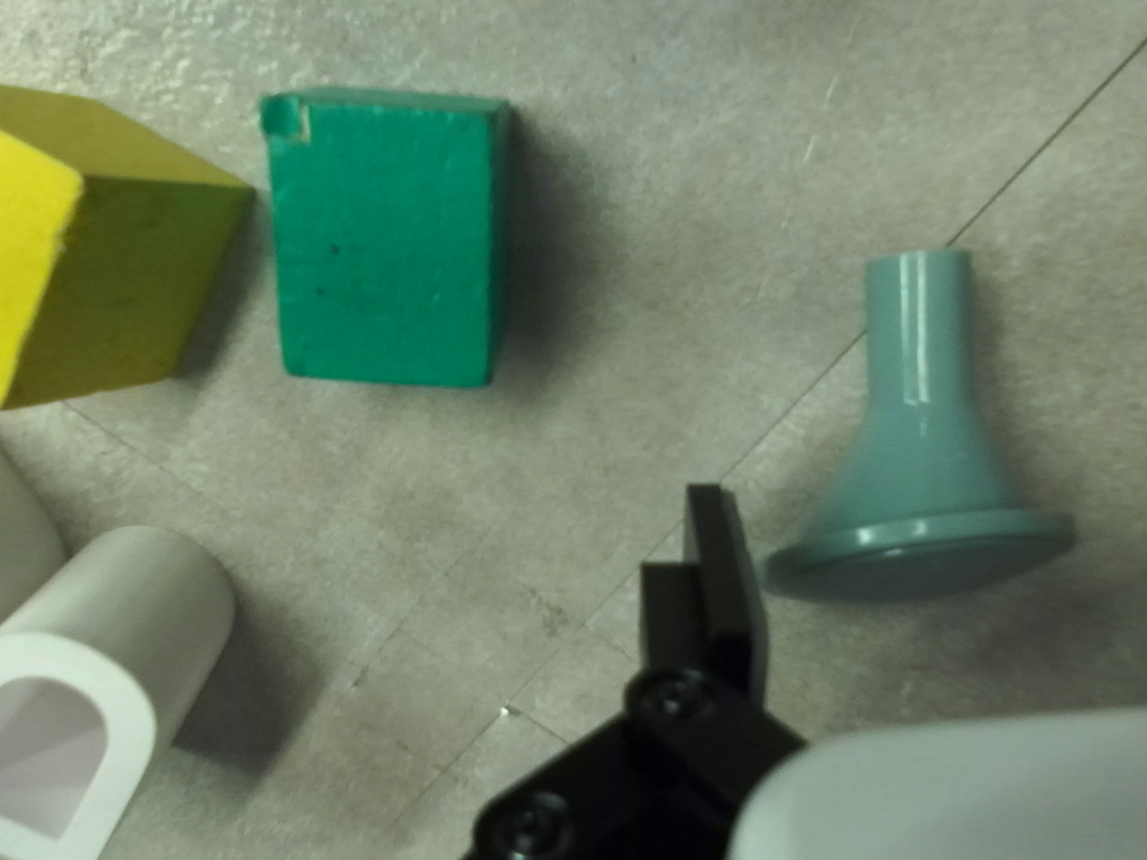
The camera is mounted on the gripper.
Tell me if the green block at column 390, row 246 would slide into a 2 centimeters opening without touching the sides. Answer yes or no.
No

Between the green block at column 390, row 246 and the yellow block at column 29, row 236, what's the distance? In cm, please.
5

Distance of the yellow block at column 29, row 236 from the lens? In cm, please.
14

